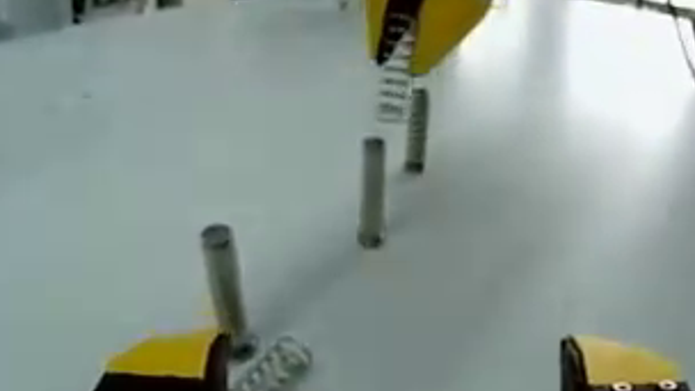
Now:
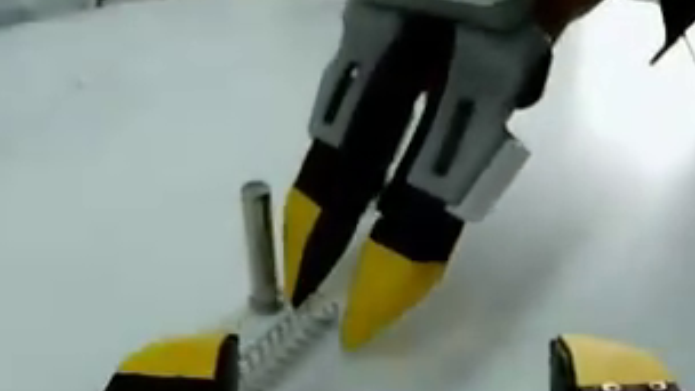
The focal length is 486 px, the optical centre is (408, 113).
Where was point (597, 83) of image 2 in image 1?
[580, 87]
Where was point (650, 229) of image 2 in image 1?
[641, 238]
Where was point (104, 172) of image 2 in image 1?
[79, 196]
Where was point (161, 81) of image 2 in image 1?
[137, 98]
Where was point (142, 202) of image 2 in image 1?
[118, 227]
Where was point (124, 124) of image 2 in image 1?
[100, 144]
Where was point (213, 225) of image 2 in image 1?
[191, 249]
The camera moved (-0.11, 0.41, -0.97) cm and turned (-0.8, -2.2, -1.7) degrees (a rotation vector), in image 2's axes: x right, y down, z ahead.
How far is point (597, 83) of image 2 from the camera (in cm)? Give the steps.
In image 1: (580, 87)
Lens distortion: too large to triangulate
Depth ≈ 57.6 cm
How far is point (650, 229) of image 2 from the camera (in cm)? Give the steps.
In image 1: (641, 238)
Lens distortion: too large to triangulate
Depth ≈ 26.5 cm
